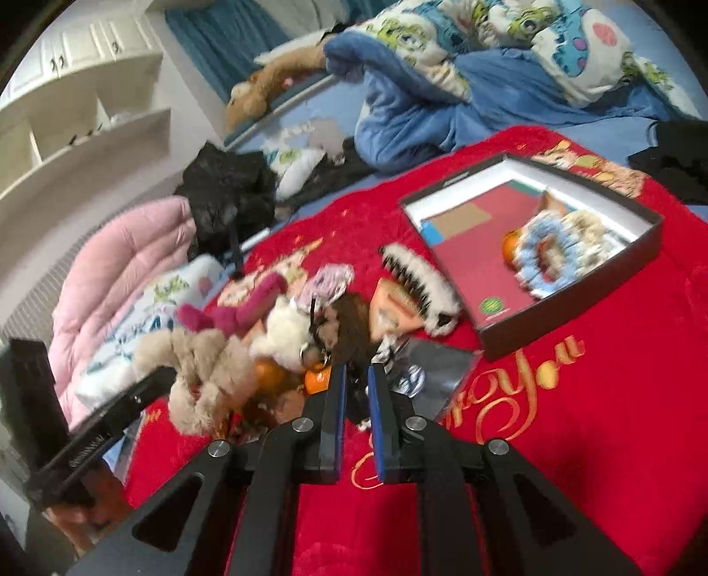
Q1. Distance of the surface at (x=233, y=504) from the lens? Report lengths in centimeters. Format: JSON
A1. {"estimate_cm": 5.5}

Q2. Give the depth of the surface at (x=243, y=203) relative to the camera. Report lengths in centimeters. Format: JSON
A2. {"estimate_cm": 95.8}

Q3. how much deeper in the frame is the surface at (x=334, y=331) than the surface at (x=264, y=513)
Report lengths in centimeters. Format: JSON
A3. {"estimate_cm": 16.1}

Q4. Roughly how far is the surface at (x=233, y=504) from the surface at (x=395, y=447) in the actual scene? Report lengths in centimeters. Format: JSON
A4. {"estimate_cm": 5.1}

Q5. What distance is the surface at (x=524, y=372) from the camera at? Report lengths in centimeters. Format: JSON
A5. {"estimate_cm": 14.9}

Q6. Does the surface at (x=395, y=447) appear closer to the camera than the surface at (x=543, y=122) in this picture? Format: JSON
A6. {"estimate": true}

Q7. What's the spatial distance between the surface at (x=243, y=203) and the surface at (x=524, y=372)? Report lengths in centimeters. Format: JSON
A7. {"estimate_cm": 106.4}

